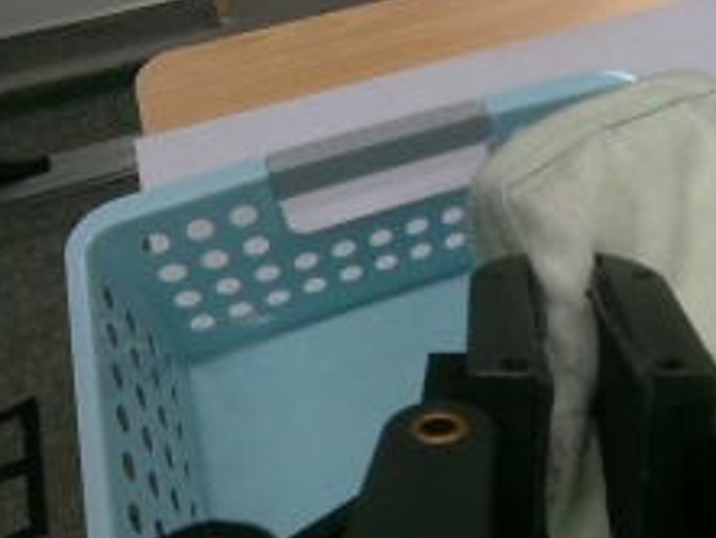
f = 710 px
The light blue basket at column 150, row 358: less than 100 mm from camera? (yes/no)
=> no
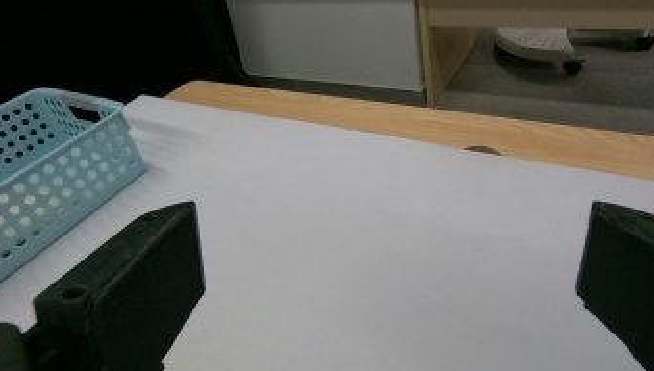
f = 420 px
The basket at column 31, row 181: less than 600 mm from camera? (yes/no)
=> yes
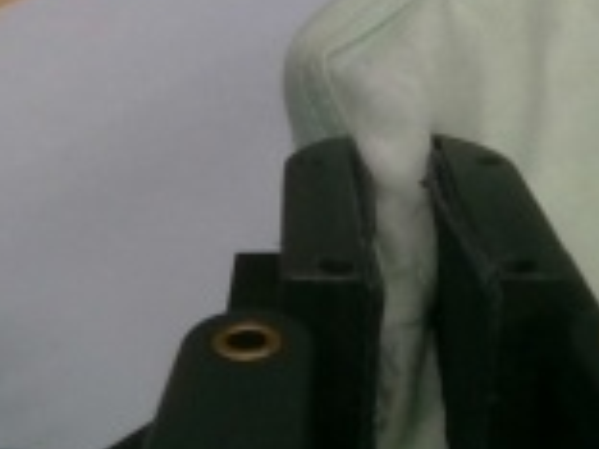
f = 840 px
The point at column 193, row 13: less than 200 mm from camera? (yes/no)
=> no
